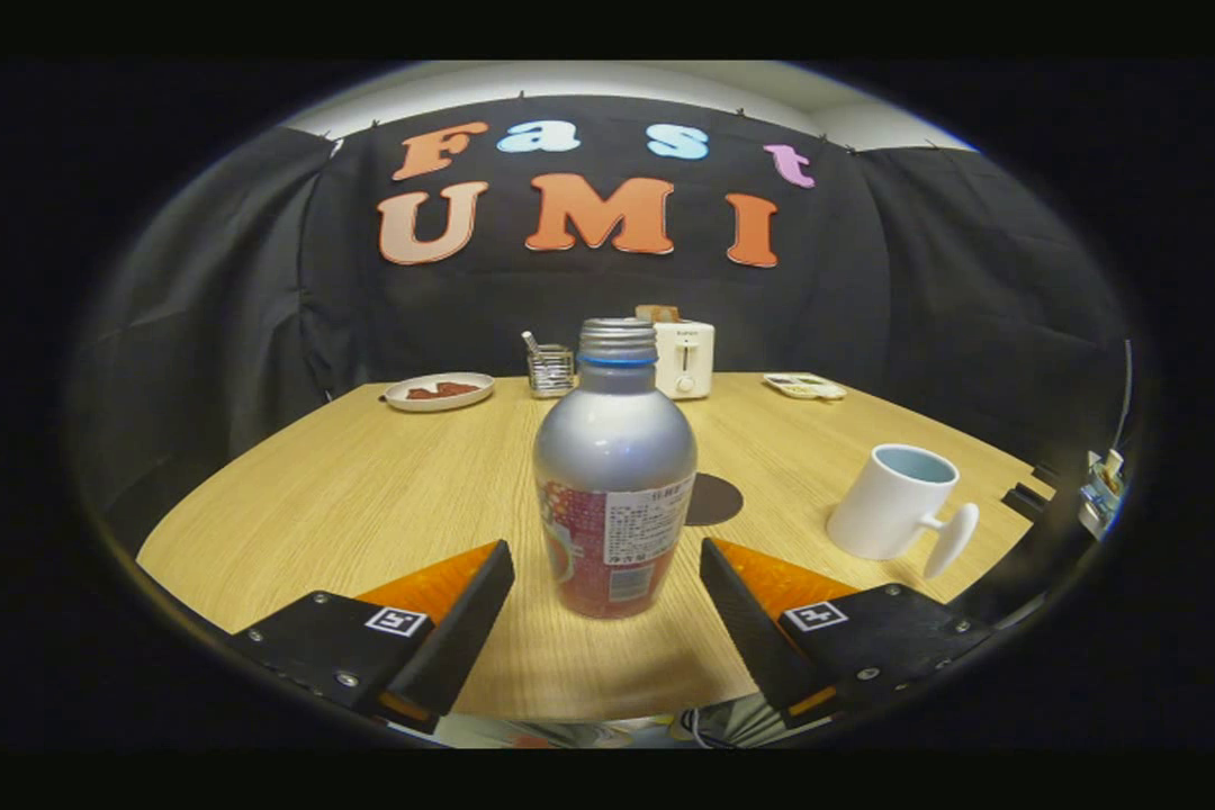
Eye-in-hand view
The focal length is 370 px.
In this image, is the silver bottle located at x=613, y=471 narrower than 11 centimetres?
Yes
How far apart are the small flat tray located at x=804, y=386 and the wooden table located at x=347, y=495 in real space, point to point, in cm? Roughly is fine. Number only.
70
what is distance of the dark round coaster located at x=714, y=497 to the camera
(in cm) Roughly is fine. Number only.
27
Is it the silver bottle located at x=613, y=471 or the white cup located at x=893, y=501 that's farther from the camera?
white cup
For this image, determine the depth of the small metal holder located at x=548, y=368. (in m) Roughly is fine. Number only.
0.57
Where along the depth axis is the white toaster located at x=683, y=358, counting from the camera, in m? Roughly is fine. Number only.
0.55
